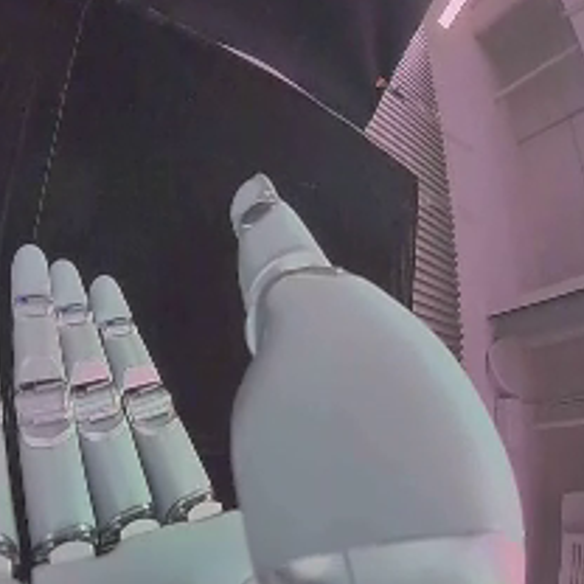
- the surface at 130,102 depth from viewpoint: 72.6 cm
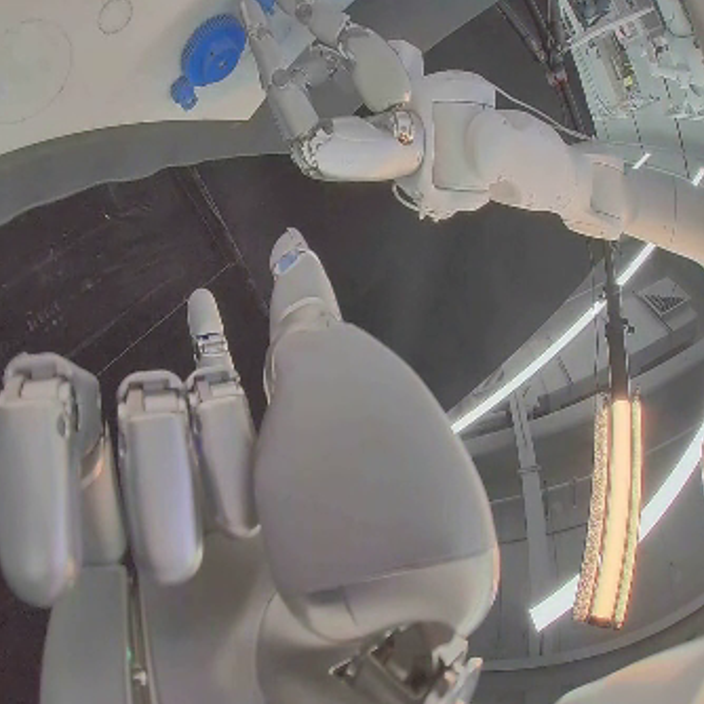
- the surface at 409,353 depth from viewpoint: 109.2 cm
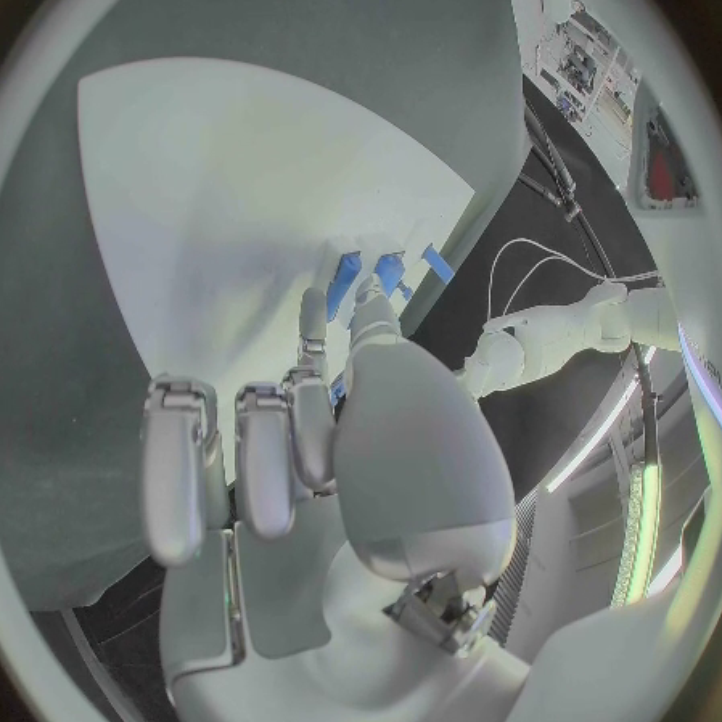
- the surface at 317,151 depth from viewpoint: 7.7 cm
